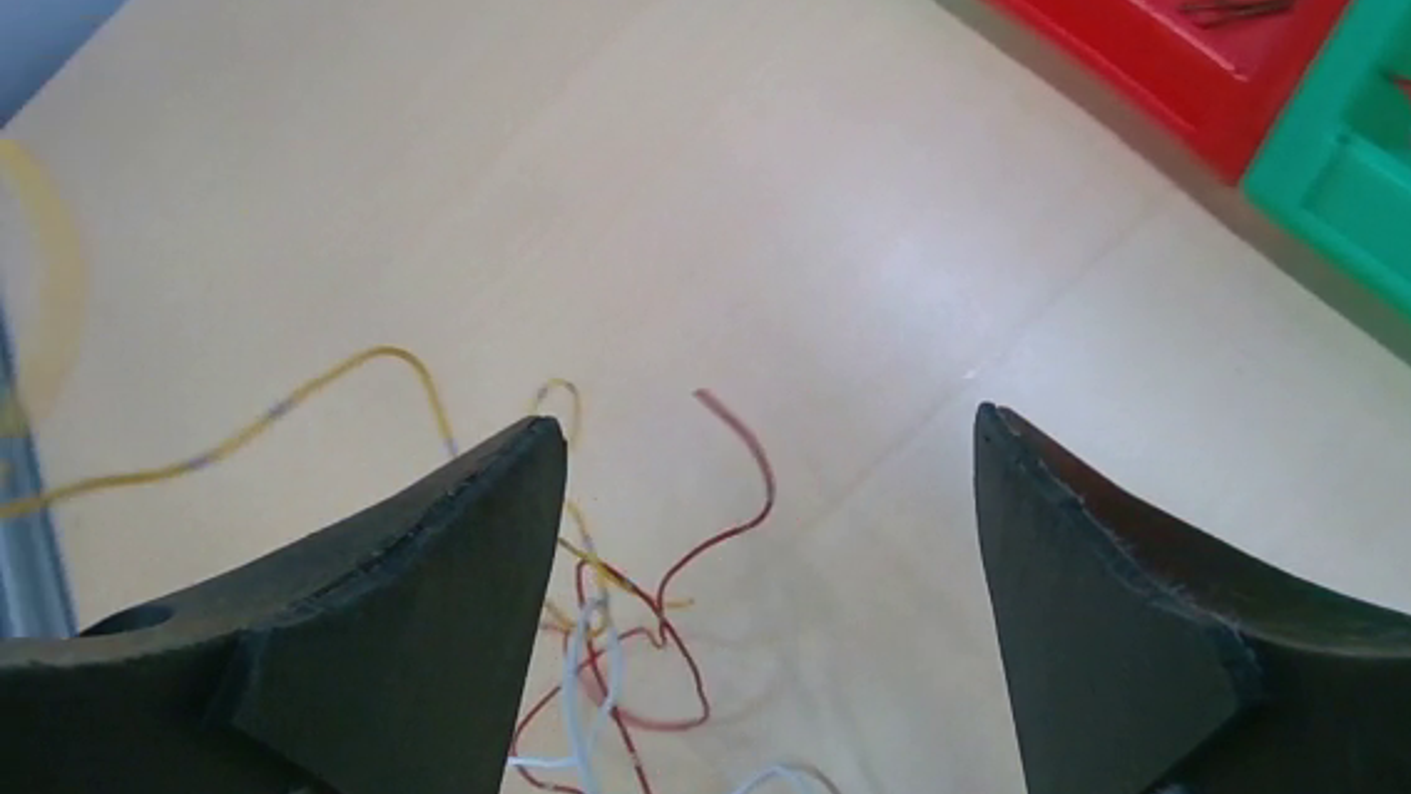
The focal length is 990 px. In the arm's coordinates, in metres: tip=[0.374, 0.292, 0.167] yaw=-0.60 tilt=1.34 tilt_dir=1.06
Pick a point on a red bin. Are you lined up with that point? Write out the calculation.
Red bin: at (1096, 1)
Where the gripper would land if it went straight down: (975, 579)
Offset right in the picture ≈ 0.057 m
Offset up in the picture ≈ 0.140 m
Picture right, in the arm's axes = (cos(yaw), sin(yaw)) = (cos(-0.60), sin(-0.60)) = (0.825, -0.565)
Picture up, in the arm's axes = (-sin(yaw), cos(yaw)) = (0.565, 0.825)
Move = offset right × picture right + offset up × picture up = 0.057 × (0.825, -0.565) + 0.140 × (0.565, 0.825) = (0.126, 0.083) m
Target = tip + move = (0.374, 0.292) + (0.126, 0.083) = (0.500, 0.375) m
Distance to move = √(0.126² + 0.083²) = 0.151 m
Lined up (within 0.02 m)? 0.151 ≥ 0.02, so no
